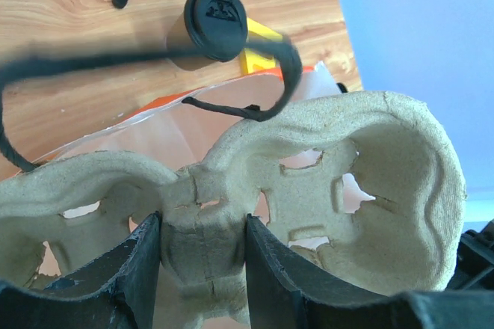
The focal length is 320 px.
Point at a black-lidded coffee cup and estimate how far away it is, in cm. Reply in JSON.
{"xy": [208, 29], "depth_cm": 37.9}
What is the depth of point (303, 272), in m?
0.084
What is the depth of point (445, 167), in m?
0.127
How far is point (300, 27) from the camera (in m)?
0.630
